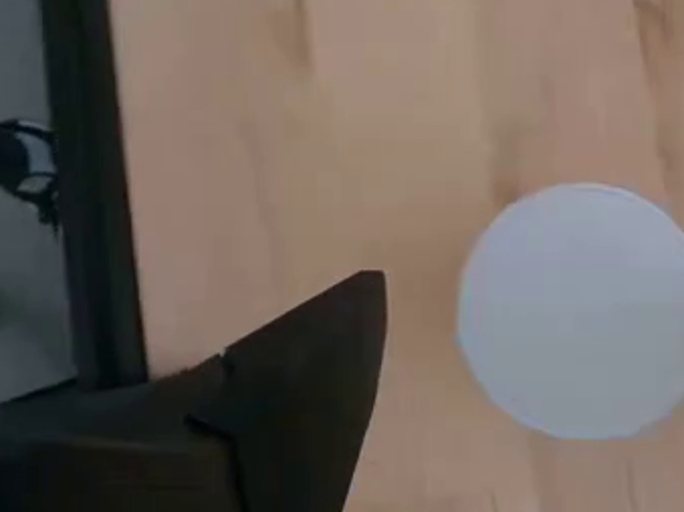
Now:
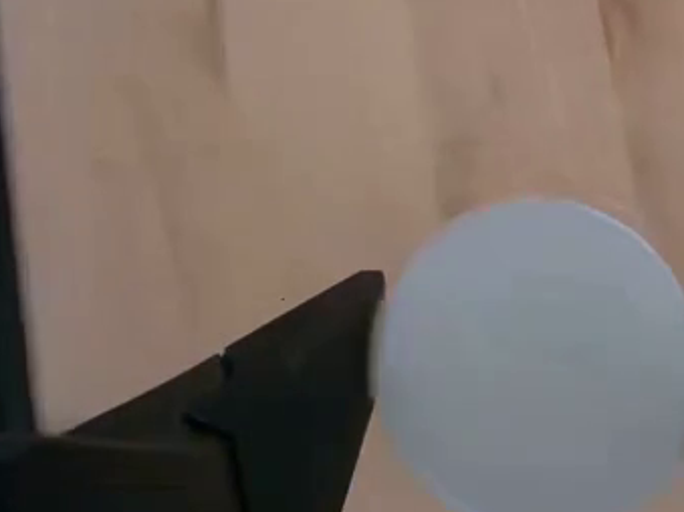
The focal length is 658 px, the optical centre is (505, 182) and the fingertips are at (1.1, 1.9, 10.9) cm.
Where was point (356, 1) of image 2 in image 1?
[425, 6]
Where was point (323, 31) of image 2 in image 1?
[396, 32]
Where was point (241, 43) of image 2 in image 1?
[324, 40]
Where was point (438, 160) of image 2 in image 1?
[492, 148]
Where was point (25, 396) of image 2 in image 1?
[139, 339]
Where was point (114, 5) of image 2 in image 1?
out of view
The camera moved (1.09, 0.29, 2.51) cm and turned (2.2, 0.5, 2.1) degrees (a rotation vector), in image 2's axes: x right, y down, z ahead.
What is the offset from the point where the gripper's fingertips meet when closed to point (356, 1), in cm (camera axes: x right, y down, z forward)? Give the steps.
Match in image 1: (425, 6)
Lens distortion: small
Without the rotation = (425, 6) rotated by (-2.2, -0.5, -2.1) degrees = (414, 36)
Parallax in x = 414 - 356 = 58 px
Pixels from centre = 414 - 505 = -91 px
Depth = (focal length × move right - pixels from centre × move ahead) / parallax = (658 × 1.09 - (-91) × 2.51) / 58 = (717.22 - (-228.41)) / 58 = 945.63 / 58 = 16.3 cm
Right of the camera = (x - centre x) × depth / focal length = (356 - 505) × 16.3 / 658 = -3.7 cm
Down from the camera = (y - centre y) × depth / focal length = (1 - 182) × 16.3 / 658 = -4.5 cm
Offset = (right, down, depth) - fingertips = (-3.7, -4.5, 16.3) - (1.1, 1.9, 10.9) = (-4.8, -6.4, 5.4) cm
Between the fingers? no
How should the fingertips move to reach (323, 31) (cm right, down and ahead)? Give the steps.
Match in image 1: (396, 32)
Lens distortion: small
Without the rotation = (396, 32) rotated by (-2.2, -0.5, -2.1) degrees = (386, 62)
Parallax in x = 386 - 323 = 63 px
Pixels from centre = 386 - 505 = -119 px
Depth = (focal length × move right - pixels from centre × move ahead) / parallax = (658 × 1.09 - (-119) × 2.51) / 63 = (717.22 - (-298.69)) / 63 = 1015.91 / 63 = 16.1 cm
Right of the camera = (x - centre x) × depth / focal length = (323 - 505) × 16.1 / 658 = -4.5 cm
Down from the camera = (y - centre y) × depth / focal length = (31 - 182) × 16.1 / 658 = -3.7 cm
Offset = (right, down, depth) - fingertips = (-4.5, -3.7, 16.1) - (1.1, 1.9, 10.9) = (-5.6, -5.6, 5.2) cm
Between the fingers? no
